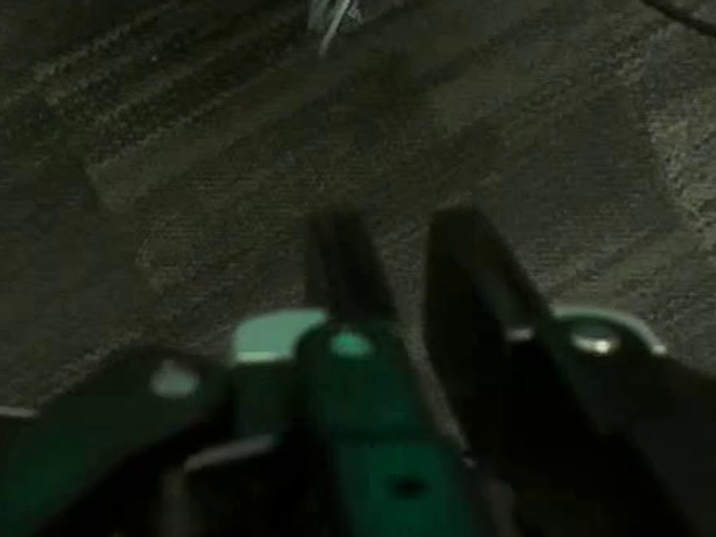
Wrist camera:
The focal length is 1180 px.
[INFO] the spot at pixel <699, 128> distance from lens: 1.260 m
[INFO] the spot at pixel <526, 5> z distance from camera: 1.208 m
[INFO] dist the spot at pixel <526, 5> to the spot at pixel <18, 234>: 0.561 m
